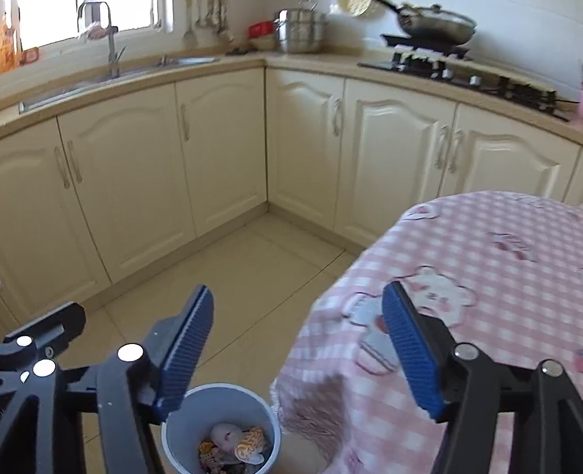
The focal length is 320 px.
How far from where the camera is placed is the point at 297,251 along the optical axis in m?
1.437

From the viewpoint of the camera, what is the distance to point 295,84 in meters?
1.164

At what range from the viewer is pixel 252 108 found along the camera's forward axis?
128.2cm

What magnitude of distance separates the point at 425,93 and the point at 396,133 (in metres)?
0.180

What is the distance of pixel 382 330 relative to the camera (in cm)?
23.9

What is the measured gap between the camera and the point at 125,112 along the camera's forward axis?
0.868 m

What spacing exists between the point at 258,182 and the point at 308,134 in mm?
386

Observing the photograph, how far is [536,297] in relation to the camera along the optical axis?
0.827 ft

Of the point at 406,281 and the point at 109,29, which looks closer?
the point at 406,281

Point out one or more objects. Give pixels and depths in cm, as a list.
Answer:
- pink checked cloth [526, 307]: 24.4 cm

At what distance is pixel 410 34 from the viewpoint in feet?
3.131

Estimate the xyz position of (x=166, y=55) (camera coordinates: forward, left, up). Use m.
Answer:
(1.368, 0.661, 0.930)

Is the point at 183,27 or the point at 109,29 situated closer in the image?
the point at 109,29

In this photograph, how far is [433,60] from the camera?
969 millimetres

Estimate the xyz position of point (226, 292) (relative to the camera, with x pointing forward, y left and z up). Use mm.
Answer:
(1224, 255, -221)

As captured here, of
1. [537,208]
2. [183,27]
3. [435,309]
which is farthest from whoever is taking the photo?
[183,27]

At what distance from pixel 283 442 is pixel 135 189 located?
944 mm

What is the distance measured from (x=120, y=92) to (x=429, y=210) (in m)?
0.938
